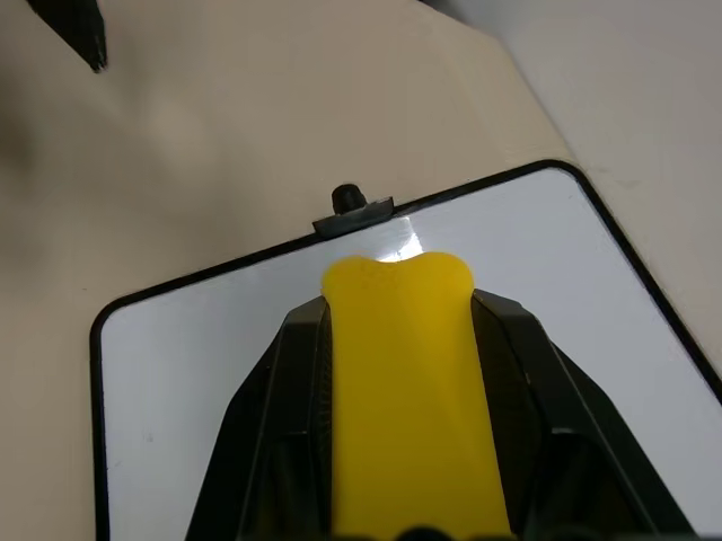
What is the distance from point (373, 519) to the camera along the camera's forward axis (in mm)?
72

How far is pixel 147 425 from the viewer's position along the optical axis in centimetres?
14.7

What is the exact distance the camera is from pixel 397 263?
3.98 inches

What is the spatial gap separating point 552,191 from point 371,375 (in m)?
0.113

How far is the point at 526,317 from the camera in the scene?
8.0 centimetres

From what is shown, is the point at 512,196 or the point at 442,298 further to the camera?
the point at 512,196

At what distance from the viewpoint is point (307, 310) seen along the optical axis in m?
0.091

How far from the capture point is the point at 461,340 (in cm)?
8.9

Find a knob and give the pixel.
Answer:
[348, 201]

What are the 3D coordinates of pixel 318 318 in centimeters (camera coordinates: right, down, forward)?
(-0.7, 0.9, 8.6)

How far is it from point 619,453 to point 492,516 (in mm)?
24

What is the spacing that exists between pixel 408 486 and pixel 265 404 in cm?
2.9

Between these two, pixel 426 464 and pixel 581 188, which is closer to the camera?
pixel 426 464

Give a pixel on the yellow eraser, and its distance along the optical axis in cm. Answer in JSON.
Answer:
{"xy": [405, 393], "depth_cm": 8.3}

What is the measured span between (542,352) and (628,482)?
21 mm

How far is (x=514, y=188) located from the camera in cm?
16.2

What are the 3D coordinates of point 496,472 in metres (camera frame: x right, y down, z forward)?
(0.024, 0.034, 0.075)

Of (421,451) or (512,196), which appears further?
(512,196)

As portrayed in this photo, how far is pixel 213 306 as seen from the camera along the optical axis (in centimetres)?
16.0
